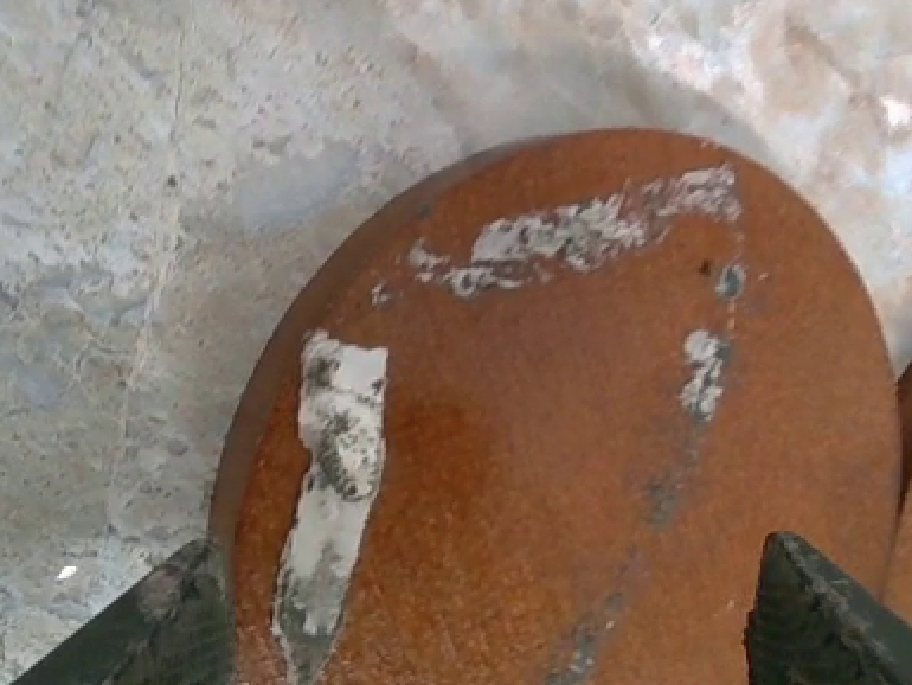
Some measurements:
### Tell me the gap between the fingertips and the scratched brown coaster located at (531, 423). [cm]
Approximately 2.4 centimeters.

